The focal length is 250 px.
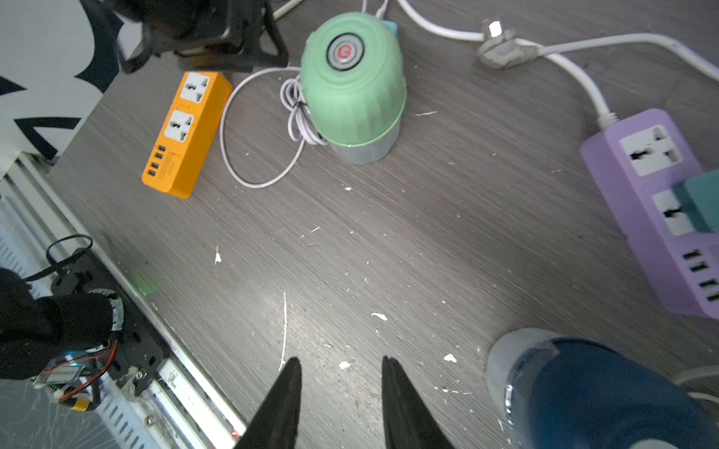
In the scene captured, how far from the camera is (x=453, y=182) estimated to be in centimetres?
26.5

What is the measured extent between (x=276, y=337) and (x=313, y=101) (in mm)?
229

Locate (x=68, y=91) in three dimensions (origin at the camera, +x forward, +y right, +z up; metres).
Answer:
(0.401, -0.443, 0.203)

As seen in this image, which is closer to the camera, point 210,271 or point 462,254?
point 462,254

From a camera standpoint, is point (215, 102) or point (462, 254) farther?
point (215, 102)

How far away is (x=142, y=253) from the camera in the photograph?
0.34 metres

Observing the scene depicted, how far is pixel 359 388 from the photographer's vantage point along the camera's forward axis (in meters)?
0.26

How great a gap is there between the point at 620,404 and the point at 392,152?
24.1 centimetres

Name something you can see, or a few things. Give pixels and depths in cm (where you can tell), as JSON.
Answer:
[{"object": "purple strip", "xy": [654, 186]}, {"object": "teal adapter", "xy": [697, 202]}, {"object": "mint green meat grinder", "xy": [352, 85], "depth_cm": 17.9}, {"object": "navy blue grinder", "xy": [603, 397], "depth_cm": 13.1}]

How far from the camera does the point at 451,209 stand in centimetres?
26.1

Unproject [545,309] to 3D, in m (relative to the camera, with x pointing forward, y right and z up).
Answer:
(0.232, 0.184, -0.071)

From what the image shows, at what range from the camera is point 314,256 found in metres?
0.28

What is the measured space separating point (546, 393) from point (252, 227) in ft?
0.97

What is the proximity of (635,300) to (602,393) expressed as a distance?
0.485 feet

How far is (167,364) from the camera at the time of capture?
0.30 metres

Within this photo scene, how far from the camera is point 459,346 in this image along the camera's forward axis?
0.24 m

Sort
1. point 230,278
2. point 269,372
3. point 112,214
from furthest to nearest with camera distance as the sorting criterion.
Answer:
1. point 112,214
2. point 230,278
3. point 269,372

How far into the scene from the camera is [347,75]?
0.591ft
